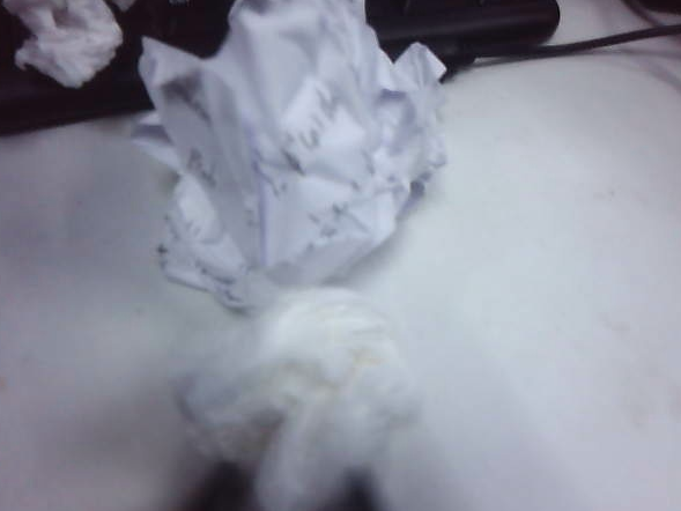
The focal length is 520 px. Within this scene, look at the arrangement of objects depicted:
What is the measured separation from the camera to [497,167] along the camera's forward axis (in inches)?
7.21

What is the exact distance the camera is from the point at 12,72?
164 millimetres

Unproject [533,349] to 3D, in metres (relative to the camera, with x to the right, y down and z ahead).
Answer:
(0.050, 0.024, 0.135)

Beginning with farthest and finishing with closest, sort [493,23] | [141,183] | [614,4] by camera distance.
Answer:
[614,4] > [493,23] > [141,183]

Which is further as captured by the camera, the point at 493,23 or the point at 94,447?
the point at 493,23

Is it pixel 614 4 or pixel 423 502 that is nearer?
pixel 423 502

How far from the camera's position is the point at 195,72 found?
0.100 metres

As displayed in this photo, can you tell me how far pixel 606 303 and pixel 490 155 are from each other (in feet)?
0.217

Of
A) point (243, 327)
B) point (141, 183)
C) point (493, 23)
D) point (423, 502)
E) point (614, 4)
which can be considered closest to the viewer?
point (423, 502)

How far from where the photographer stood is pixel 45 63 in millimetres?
155

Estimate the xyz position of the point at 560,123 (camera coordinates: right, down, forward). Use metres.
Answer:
(0.085, -0.051, 0.204)

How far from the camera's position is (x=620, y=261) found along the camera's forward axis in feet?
0.521

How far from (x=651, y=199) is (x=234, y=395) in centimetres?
15.5

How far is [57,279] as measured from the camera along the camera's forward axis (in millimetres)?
136

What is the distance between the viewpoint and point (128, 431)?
112mm

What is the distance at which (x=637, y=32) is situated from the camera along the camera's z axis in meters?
0.243

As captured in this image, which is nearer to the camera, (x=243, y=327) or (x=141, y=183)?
(x=243, y=327)

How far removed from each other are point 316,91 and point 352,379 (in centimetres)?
5.8

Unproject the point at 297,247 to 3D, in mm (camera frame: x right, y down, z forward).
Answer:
(-9, -2, 107)

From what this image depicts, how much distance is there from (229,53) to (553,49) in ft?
0.611

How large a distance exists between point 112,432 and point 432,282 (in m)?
0.087

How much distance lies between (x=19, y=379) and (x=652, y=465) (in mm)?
143

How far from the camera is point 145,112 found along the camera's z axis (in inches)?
7.29
